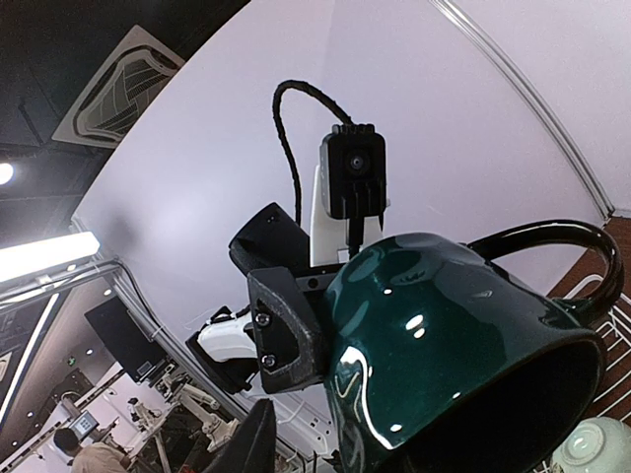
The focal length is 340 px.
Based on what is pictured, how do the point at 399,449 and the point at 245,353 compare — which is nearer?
the point at 399,449

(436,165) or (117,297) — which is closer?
(436,165)

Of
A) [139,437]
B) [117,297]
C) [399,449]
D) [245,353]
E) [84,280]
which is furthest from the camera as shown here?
[139,437]

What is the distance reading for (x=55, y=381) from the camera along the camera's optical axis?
2.860 meters

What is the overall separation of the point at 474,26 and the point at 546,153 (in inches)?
12.92

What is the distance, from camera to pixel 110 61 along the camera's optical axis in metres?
1.644

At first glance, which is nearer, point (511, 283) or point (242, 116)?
point (511, 283)

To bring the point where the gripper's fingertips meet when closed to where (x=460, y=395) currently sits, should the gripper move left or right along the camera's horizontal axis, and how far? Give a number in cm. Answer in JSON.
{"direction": "right", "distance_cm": 2.7}

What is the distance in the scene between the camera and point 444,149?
0.645 meters

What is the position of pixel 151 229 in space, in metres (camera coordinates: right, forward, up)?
(-0.396, 0.719, 0.013)

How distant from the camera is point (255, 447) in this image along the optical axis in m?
0.065

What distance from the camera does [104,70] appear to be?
5.424ft

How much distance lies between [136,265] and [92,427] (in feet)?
10.278

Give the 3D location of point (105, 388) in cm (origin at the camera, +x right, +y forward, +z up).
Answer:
(-252.7, 307.6, -181.3)

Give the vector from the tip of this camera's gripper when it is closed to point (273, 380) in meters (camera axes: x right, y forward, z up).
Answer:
(-0.024, 0.059, -0.016)

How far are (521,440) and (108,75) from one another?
2437mm

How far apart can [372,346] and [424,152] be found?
2.058ft

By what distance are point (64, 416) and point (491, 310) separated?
12.891 feet

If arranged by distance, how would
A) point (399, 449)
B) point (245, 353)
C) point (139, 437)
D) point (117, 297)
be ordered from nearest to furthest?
point (399, 449) < point (245, 353) < point (117, 297) < point (139, 437)

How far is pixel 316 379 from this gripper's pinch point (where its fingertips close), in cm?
2.1

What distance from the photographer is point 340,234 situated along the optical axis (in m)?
0.208

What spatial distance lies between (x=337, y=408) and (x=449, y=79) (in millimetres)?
710

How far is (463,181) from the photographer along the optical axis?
0.649m

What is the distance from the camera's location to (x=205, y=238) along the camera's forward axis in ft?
2.327

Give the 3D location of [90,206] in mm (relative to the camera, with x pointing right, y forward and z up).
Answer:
(-599, 729, 73)

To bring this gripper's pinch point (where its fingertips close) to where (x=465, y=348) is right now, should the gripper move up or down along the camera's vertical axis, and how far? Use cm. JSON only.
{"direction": "up", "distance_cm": 2.9}

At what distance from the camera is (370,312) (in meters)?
0.098
